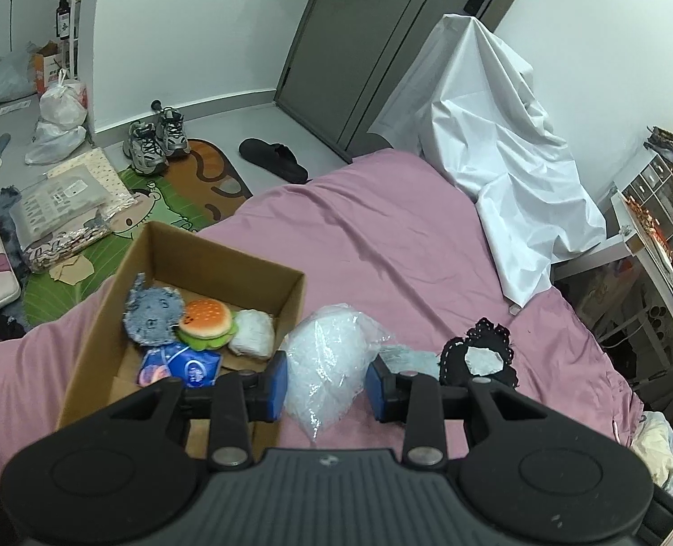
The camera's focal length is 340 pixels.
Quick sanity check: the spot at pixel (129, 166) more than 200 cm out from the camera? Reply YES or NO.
NO
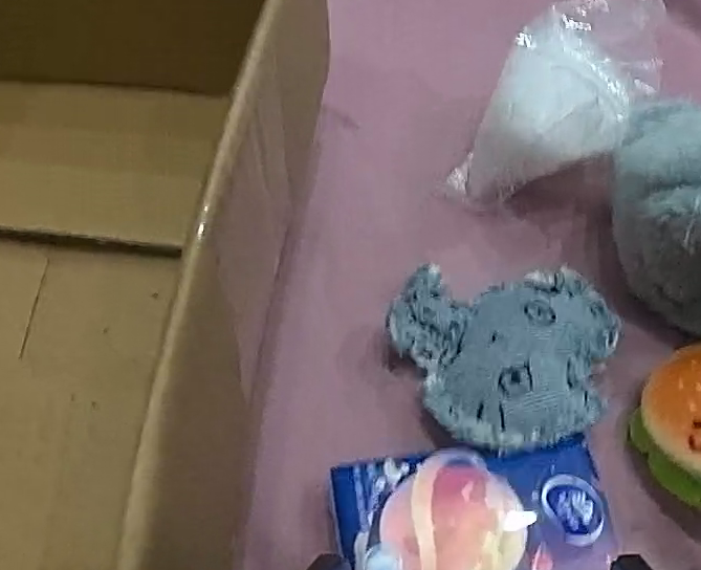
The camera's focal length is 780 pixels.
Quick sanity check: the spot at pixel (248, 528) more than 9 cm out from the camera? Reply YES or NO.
YES
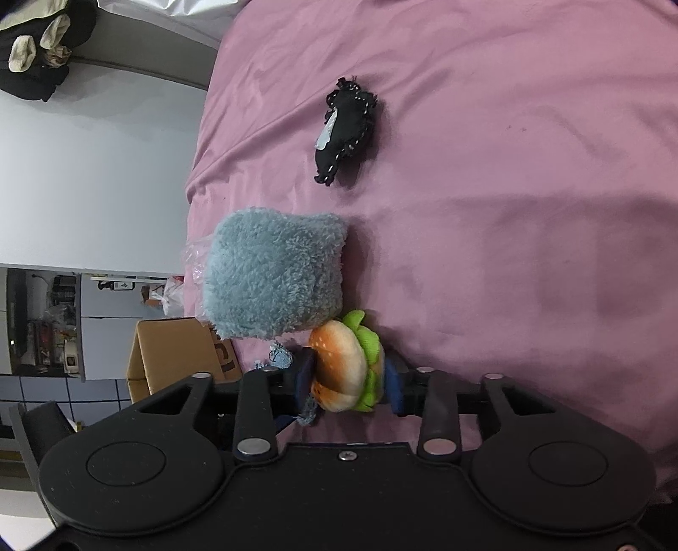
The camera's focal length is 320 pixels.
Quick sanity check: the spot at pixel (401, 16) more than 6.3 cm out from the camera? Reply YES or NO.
YES
